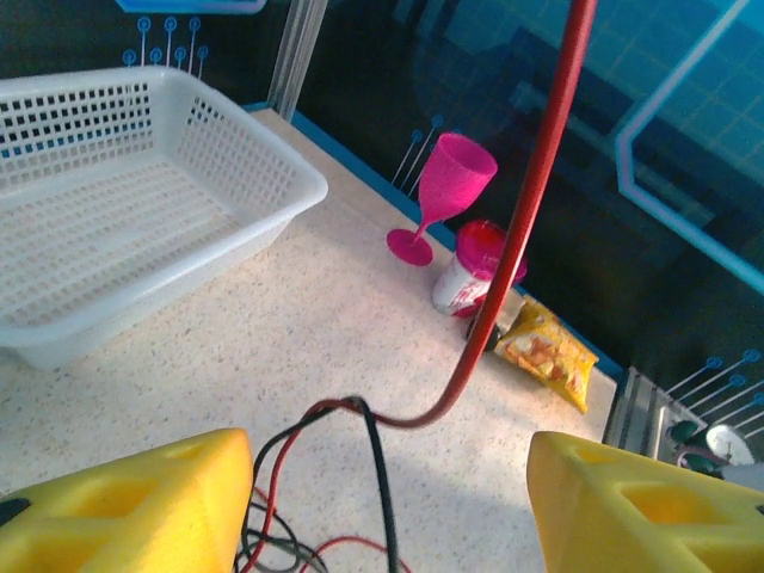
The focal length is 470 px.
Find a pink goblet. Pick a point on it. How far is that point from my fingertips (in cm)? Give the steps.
Where the fingertips would meet: at (388, 456), depth ≈ 9.3 cm
Pink goblet: at (460, 167), depth ≈ 54.0 cm
Forward = object depth - fingertip depth = 54.0 - 9.3 = 44.7 cm
Right of the fingertips ≈ 9.0 cm
Down from the fingertips ≈ -17.1 cm
Total distance = √(forward² + right² + down²) = √(44.7² + 9.0² + (-17.1)²) = 48.7 cm
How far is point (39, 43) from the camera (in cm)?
47.9
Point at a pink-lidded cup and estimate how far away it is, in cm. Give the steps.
Pixel: (462, 285)
Edge pixels: (449, 314), (489, 222)
Apparent span = √((489 - 449)² + (314 - 222)²) = 100 px
Physical span ≈ 12.7 cm
Depth = focal length × physical span / apparent span = 470 × 12.7 / 100 = 59.7 cm
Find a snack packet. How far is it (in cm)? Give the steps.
Pixel: (540, 345)
Edge pixels: (513, 324), (588, 377)
Apparent span = √((588 - 513)² + (377 - 324)²) = 92 px
Physical span ≈ 11.3 cm
Depth = focal length × physical span / apparent span = 470 × 11.3 / 92 = 57.7 cm
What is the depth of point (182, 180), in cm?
57.1
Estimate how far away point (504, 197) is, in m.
0.693
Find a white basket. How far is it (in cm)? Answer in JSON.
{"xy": [145, 184], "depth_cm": 54.2}
